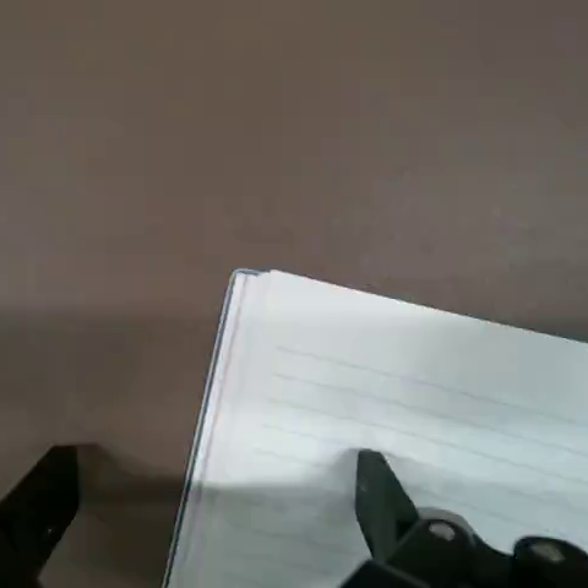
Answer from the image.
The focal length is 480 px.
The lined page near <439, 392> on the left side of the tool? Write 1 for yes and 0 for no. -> 0
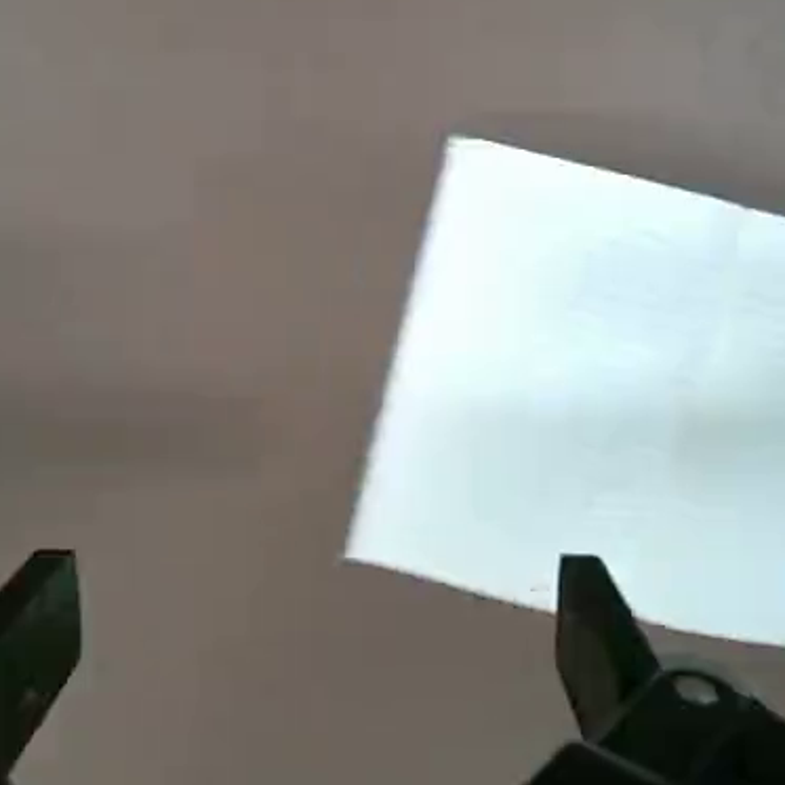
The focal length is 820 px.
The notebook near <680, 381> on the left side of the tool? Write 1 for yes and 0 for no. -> 0
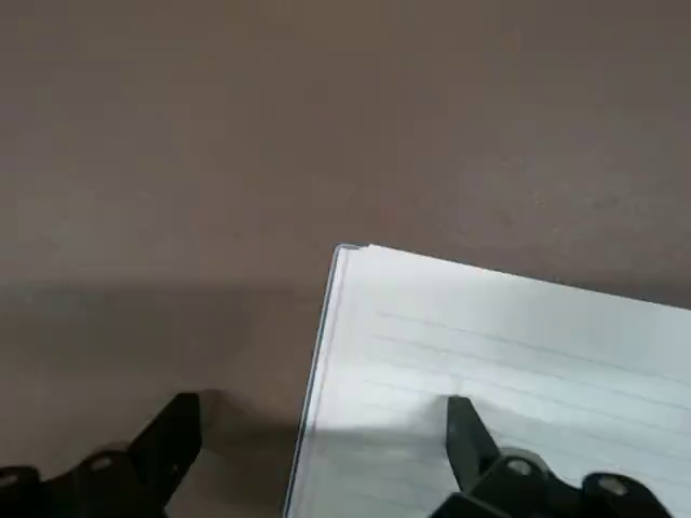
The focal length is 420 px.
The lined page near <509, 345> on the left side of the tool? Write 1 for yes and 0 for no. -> 0
